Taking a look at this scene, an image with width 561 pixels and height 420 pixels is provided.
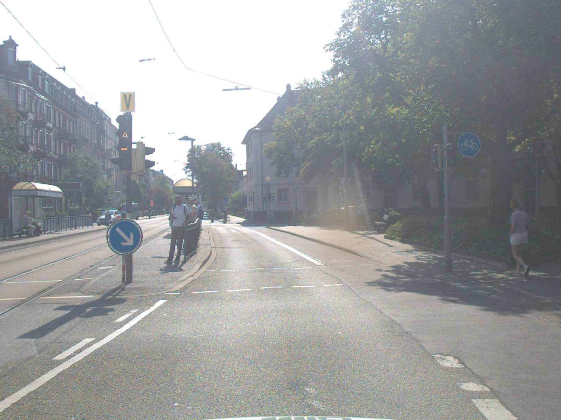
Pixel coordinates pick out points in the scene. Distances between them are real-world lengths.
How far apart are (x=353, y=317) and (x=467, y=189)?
50.7 meters

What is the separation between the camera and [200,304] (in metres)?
9.21

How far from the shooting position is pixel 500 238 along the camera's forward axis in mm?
16383

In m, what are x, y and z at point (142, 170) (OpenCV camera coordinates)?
(-2.84, -0.78, 11.62)

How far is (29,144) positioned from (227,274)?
59986 millimetres

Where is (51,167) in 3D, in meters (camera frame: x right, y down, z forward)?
(-30.41, -5.39, 74.95)

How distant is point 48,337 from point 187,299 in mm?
3167

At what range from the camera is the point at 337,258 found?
18344mm

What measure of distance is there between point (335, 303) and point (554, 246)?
10728 millimetres

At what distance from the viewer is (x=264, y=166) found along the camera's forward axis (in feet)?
220

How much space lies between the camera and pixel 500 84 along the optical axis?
18.6 m

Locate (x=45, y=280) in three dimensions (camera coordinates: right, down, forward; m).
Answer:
(-5.16, 1.48, 12.41)

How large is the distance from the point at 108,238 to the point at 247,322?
13.0ft

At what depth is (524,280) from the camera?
11.6 m

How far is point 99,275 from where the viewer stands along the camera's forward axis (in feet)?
42.4

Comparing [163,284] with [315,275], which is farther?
[315,275]

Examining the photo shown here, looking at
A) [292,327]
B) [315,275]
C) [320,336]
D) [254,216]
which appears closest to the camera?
[320,336]

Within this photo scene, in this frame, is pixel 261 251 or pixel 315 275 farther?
pixel 261 251

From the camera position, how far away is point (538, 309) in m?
8.49

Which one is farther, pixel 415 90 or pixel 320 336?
pixel 415 90

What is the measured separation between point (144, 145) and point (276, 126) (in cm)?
4722

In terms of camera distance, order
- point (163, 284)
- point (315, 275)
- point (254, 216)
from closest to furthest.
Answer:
point (163, 284)
point (315, 275)
point (254, 216)

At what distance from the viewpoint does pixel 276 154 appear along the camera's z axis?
5957 centimetres
